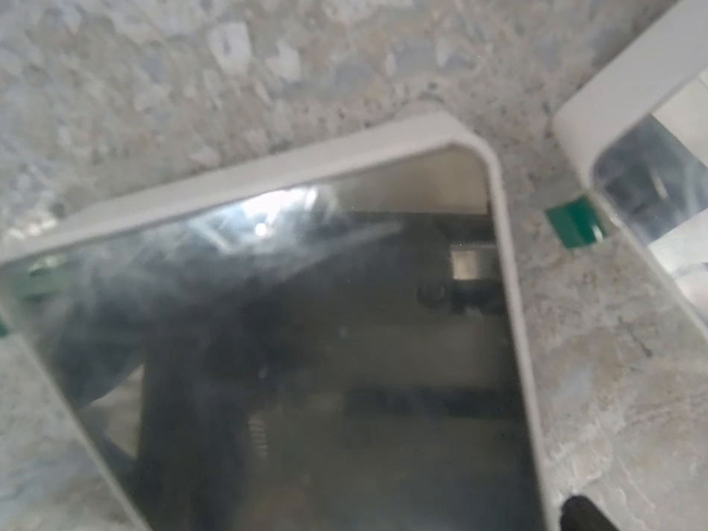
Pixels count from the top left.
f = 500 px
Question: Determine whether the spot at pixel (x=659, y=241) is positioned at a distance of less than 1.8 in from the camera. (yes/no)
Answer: No

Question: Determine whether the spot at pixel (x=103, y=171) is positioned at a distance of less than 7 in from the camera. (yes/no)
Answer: Yes

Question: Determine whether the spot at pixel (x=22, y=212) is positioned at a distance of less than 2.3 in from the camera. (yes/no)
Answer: No

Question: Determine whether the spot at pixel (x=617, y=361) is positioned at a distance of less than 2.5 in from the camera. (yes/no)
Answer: No

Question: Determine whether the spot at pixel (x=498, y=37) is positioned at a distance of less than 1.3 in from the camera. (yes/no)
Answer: No

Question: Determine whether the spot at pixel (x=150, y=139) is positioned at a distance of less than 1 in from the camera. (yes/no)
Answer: No

